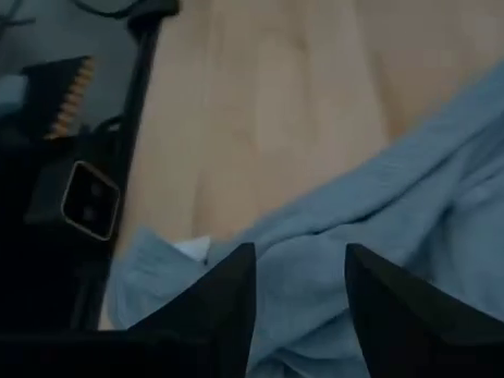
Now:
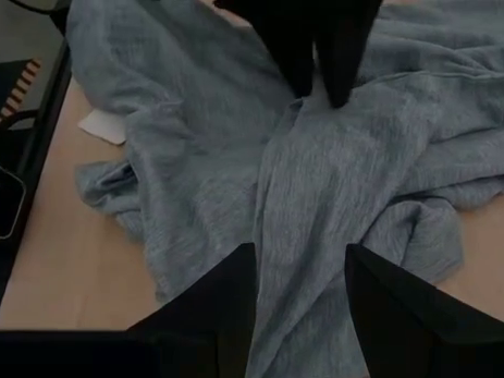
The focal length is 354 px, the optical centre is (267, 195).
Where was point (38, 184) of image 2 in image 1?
[128, 188]
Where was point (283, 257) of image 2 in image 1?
hidden
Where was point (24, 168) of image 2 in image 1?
[115, 170]
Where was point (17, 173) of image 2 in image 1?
[114, 179]
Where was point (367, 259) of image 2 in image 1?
on the gripper
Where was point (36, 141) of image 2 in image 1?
[123, 146]
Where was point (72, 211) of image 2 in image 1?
[161, 215]
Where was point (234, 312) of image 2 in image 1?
on the gripper
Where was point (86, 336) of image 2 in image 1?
on the gripper
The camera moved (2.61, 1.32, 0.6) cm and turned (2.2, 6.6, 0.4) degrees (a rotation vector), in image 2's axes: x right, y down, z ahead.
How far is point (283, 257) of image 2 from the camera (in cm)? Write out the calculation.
Match in image 1: hidden, so can't triangulate
Depth ≈ 16.8 cm
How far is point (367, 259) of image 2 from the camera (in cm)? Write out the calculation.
Match in image 1: it moves with the camera, so can't triangulate
Depth ≈ 9.1 cm
